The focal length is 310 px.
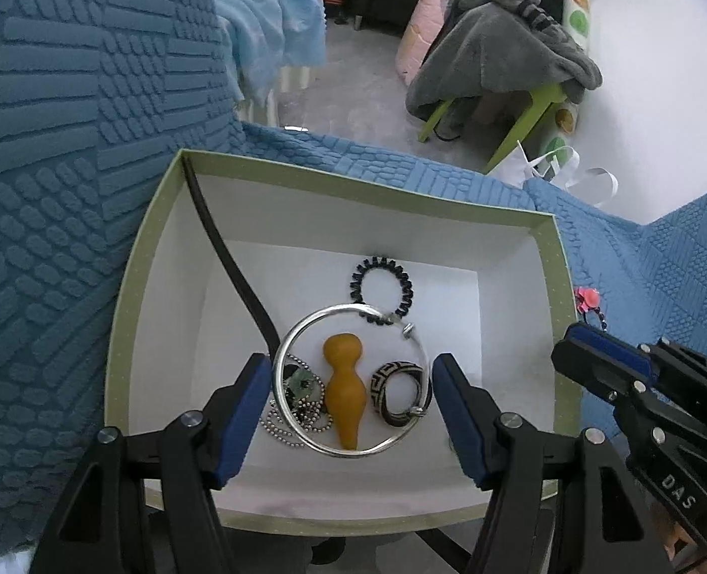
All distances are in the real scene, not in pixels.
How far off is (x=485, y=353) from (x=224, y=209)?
232mm

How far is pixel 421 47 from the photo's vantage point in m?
0.808

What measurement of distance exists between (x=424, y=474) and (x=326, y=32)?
1.564 m

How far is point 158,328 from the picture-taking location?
0.143 meters

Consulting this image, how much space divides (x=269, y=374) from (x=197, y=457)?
0.052m

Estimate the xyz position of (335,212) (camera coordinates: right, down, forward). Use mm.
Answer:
(-11, -45, 186)

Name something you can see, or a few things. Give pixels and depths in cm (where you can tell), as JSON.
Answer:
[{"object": "large silver bangle", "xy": [295, 345]}, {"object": "green-rimmed white cardboard box", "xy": [118, 329], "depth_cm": 10.5}]

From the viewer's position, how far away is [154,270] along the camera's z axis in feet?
0.442

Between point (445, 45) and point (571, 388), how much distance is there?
0.845 metres

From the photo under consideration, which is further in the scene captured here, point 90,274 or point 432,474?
point 432,474

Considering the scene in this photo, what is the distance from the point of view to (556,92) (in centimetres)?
49.8

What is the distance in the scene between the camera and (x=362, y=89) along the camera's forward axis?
0.934 metres

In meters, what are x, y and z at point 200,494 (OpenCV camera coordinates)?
(-0.032, 0.045, 0.049)

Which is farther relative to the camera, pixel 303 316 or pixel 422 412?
pixel 303 316

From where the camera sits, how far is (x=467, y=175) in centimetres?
31.9

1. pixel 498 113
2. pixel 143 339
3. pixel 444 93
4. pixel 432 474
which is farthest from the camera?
pixel 498 113

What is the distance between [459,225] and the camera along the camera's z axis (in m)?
0.186

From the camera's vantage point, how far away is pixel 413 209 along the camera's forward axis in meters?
0.172
